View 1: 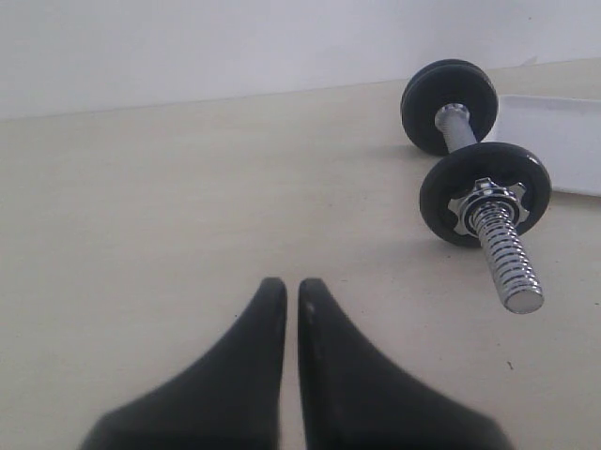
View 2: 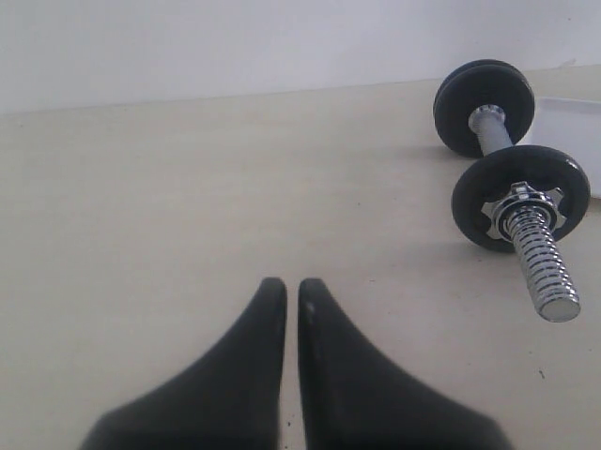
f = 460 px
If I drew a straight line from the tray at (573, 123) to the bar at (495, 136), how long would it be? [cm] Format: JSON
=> {"estimate_cm": 18.2}
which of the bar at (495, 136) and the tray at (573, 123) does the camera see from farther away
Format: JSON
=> {"estimate": "tray"}
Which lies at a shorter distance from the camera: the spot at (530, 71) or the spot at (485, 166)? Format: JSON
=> {"estimate": "spot at (485, 166)"}
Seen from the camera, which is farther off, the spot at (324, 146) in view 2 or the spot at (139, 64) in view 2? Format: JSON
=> {"estimate": "spot at (139, 64) in view 2"}
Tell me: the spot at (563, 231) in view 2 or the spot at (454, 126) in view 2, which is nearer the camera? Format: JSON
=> {"estimate": "spot at (563, 231) in view 2"}
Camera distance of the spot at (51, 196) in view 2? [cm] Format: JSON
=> {"estimate_cm": 50.0}
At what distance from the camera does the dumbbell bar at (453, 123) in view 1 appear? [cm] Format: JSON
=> {"estimate_cm": 41.0}
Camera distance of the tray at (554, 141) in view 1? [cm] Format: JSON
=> {"estimate_cm": 47.6}
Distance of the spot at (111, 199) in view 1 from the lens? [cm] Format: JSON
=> {"estimate_cm": 48.4}
